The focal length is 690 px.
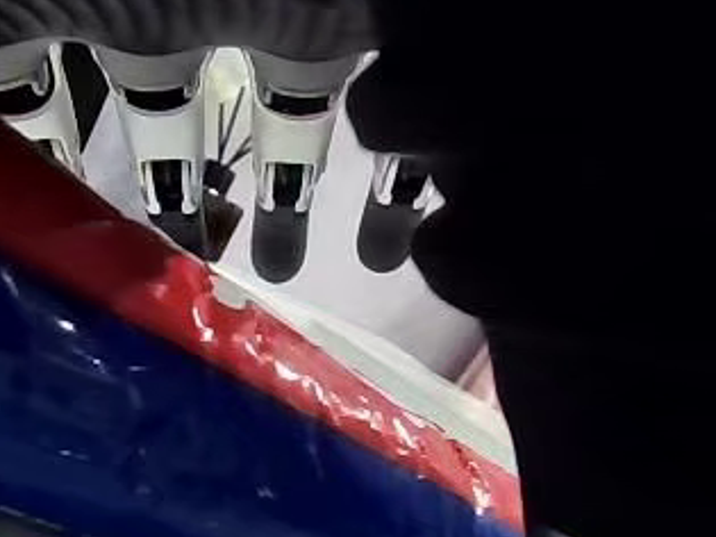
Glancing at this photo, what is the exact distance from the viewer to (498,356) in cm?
7.7

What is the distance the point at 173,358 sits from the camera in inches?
3.64

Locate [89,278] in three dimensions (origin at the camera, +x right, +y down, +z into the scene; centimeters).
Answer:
(-3.4, 0.1, 8.6)

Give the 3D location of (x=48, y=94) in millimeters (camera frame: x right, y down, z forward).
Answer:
(-56, -31, 126)

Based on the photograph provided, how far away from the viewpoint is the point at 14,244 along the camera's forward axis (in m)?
0.08

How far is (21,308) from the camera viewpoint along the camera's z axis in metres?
0.08

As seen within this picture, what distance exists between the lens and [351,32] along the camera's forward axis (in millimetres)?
68

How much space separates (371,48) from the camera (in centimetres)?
7.0

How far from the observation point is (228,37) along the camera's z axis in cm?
7.6

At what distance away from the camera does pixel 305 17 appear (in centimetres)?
6.9

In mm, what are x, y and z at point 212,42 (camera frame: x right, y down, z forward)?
(-16, -25, 79)

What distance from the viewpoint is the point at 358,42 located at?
70mm
